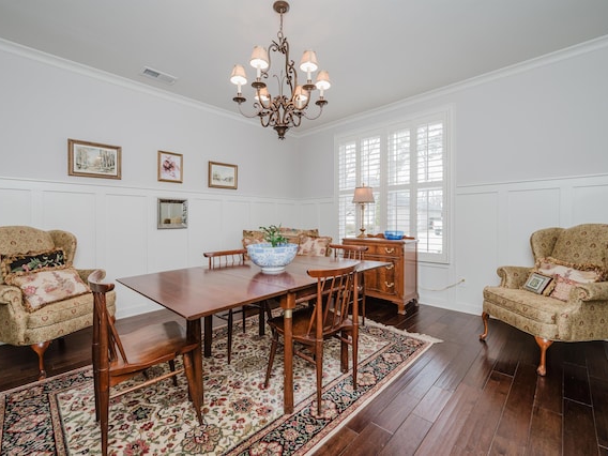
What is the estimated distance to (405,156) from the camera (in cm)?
420

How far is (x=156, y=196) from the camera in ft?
12.2

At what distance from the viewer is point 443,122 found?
3.84 m

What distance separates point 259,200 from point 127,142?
213cm

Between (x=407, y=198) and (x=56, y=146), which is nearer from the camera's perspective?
(x=56, y=146)

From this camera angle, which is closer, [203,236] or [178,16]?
[178,16]

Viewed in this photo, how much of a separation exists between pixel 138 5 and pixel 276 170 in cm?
322

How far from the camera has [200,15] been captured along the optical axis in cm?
237

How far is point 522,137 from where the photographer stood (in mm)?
3325

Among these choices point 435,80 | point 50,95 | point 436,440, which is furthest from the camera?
point 435,80

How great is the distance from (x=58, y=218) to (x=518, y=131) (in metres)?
5.20

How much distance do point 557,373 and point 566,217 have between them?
1.66m

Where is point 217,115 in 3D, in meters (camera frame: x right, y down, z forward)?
(-1.34, -1.74, 4.36)

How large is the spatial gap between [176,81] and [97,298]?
10.2 ft

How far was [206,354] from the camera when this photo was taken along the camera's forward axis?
244cm

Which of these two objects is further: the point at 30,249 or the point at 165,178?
the point at 165,178

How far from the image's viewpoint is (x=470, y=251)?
12.1ft

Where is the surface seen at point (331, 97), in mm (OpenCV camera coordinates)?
(378, -1841, 4063)

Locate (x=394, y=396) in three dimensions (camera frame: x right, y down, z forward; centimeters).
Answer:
(61, 114, 196)

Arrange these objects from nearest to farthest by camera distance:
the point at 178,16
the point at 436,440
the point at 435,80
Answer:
the point at 436,440 < the point at 178,16 < the point at 435,80

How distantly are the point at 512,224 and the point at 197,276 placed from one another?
348 centimetres

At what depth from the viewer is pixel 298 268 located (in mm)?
2484

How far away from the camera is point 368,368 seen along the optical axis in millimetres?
2293
